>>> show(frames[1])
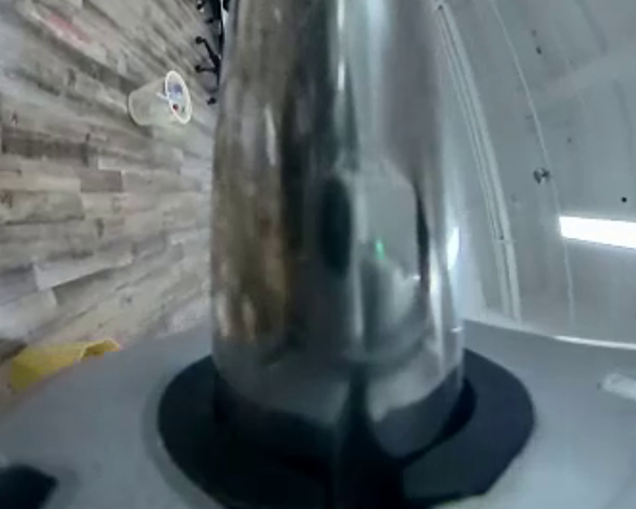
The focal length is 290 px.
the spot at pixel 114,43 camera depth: 1.0 m
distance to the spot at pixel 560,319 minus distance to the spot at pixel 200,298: 0.9 m
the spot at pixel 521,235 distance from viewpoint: 3.2 m
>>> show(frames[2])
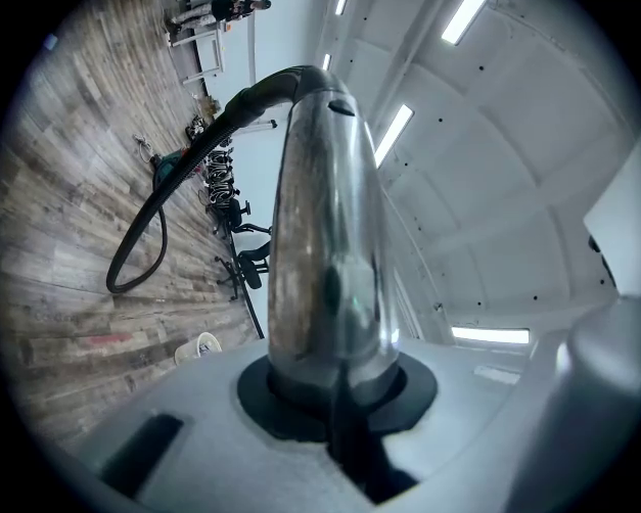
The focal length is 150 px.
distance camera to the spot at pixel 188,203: 1.5 m
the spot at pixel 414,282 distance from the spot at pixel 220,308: 3.4 m
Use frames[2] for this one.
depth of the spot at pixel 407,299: 2.5 m
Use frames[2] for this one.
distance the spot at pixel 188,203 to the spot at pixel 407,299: 3.6 m
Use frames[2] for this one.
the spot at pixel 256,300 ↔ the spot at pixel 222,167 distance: 2.6 m
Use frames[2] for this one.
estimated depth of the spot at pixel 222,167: 2.5 m
